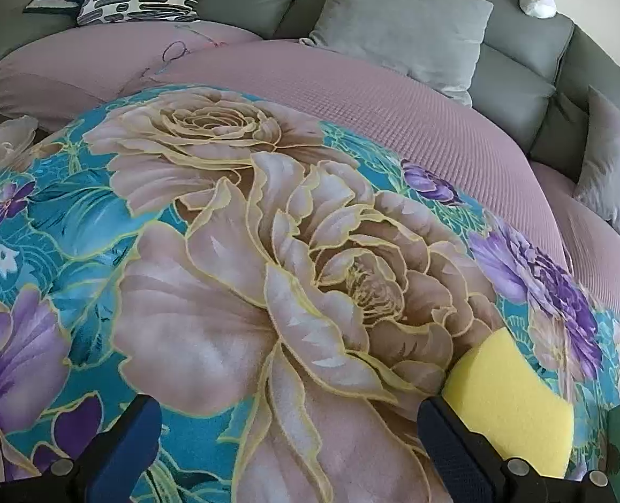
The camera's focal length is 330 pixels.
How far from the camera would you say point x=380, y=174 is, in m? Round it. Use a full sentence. Along the camera's viewing axis, point x=380, y=174 is 0.30m out.
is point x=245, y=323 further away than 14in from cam no
